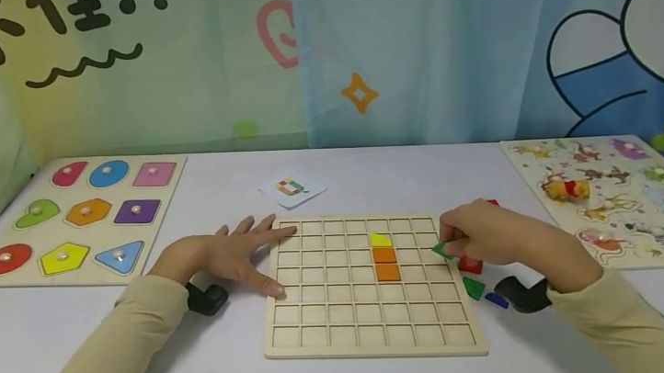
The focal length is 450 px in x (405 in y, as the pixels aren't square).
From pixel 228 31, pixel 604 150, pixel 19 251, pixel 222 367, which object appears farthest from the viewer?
pixel 604 150

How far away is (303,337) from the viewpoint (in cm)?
47.0

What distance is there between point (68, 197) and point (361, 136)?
0.478 meters

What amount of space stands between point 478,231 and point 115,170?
1.802 ft

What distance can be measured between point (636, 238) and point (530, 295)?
0.241 metres

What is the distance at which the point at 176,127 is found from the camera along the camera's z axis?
29.89 inches

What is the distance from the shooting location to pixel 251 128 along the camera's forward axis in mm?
780

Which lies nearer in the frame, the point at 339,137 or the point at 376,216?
the point at 376,216

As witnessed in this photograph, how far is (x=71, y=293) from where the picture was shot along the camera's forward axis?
50.8 centimetres

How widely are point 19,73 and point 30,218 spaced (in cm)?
24.3

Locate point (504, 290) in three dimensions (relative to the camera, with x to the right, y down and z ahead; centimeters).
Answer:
(16.5, 11.3, 45.8)

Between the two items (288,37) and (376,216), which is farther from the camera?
(288,37)

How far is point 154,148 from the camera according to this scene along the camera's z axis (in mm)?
777

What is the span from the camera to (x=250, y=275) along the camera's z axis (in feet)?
1.664

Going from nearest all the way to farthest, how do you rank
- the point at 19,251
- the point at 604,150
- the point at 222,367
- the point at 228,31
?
the point at 222,367 → the point at 19,251 → the point at 228,31 → the point at 604,150

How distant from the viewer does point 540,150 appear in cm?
74.6

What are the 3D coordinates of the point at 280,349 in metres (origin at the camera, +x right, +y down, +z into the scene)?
(-0.054, 0.184, 0.460)

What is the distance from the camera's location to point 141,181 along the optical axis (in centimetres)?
67.9

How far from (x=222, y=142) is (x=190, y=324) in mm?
397

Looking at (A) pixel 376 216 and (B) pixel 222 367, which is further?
(A) pixel 376 216

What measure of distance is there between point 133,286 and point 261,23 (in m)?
0.465

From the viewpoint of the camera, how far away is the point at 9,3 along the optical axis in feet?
1.880

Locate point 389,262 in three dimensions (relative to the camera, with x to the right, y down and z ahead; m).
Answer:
(0.067, 0.101, 0.552)
